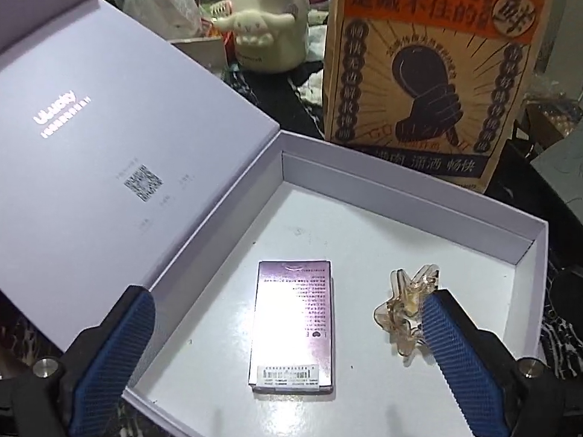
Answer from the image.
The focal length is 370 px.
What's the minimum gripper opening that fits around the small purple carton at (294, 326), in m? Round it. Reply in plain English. The small purple carton at (294, 326) is approximately 0.05 m in width.
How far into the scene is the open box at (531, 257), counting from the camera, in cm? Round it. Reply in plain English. Looking through the camera, the open box at (531, 257) is about 22 cm away.
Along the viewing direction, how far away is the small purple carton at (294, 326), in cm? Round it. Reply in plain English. The distance between the lens and the small purple carton at (294, 326) is 22 cm.
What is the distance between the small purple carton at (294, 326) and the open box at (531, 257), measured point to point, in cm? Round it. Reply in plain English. distance from the small purple carton at (294, 326) to the open box at (531, 257) is roughly 18 cm
